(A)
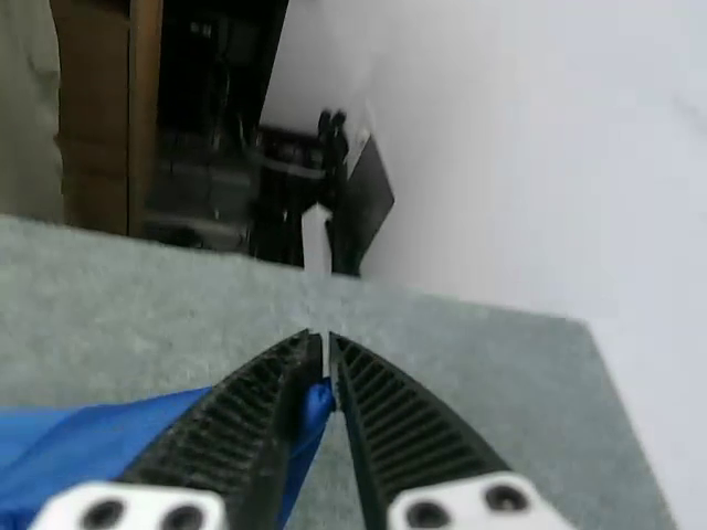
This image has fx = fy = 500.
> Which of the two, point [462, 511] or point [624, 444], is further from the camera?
point [624, 444]
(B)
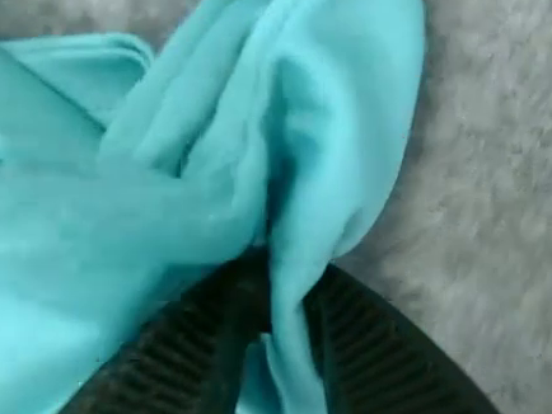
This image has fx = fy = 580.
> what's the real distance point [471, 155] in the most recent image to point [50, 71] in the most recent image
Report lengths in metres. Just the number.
0.090
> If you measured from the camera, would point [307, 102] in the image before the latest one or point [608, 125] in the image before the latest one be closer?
point [608, 125] in the image before the latest one
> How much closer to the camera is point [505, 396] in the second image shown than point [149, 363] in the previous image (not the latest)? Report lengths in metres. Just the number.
0.248
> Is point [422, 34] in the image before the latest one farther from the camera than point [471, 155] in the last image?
Yes.
